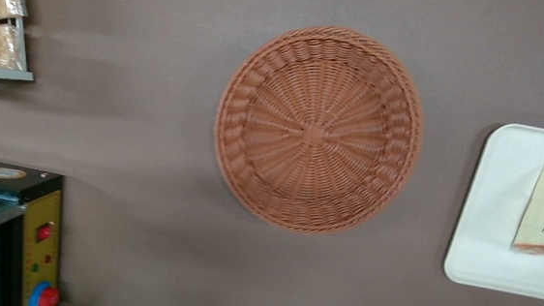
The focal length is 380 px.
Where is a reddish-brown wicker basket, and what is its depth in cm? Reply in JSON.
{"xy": [318, 123], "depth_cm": 57.3}
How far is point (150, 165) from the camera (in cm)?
62.7
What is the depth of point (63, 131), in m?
0.624
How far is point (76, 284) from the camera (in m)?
0.699
